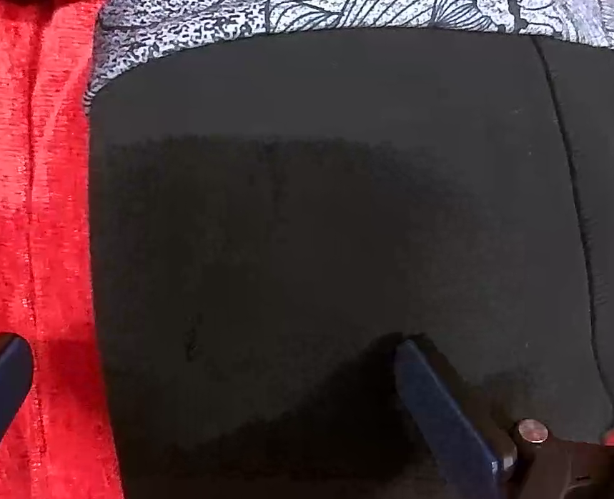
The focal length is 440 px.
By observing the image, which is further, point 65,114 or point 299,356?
point 65,114

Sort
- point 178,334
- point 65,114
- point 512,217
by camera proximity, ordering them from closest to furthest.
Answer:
point 178,334 < point 512,217 < point 65,114

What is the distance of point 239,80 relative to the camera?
0.357 ft

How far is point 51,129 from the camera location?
0.570 ft

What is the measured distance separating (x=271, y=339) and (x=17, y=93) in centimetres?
17.4

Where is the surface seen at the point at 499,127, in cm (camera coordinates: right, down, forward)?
(6.3, -3.6, 12.8)

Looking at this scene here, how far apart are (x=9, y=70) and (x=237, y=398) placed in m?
0.189

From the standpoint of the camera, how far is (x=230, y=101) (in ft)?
0.356

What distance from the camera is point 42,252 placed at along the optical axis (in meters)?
0.169

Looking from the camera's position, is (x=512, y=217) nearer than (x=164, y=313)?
No

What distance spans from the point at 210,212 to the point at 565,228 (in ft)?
0.380

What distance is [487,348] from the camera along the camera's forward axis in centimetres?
12.1

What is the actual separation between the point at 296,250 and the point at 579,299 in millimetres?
101

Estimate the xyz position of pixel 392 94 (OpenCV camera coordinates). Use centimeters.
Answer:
(2.6, -4.3, 11.8)

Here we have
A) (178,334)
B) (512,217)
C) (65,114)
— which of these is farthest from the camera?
(65,114)

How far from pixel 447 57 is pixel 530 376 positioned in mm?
101

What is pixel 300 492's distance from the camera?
11.0 cm

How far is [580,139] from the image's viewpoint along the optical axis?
137 millimetres

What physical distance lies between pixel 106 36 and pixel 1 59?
0.347 ft

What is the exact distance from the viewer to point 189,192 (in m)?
0.108

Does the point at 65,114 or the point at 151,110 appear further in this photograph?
the point at 65,114

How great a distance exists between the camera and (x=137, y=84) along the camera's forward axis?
10.8 centimetres

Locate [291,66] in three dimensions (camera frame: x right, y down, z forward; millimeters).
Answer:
(-3, -49, 111)
